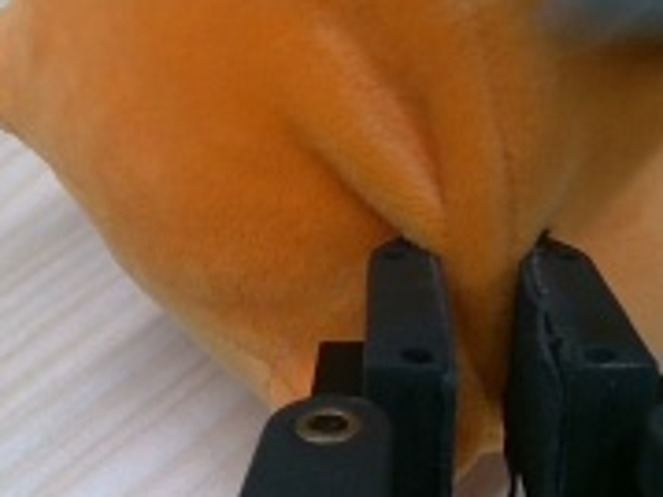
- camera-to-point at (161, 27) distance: 0.11 m.
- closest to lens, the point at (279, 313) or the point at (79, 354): The point at (279, 313).
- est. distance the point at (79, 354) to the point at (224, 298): 0.08 m.
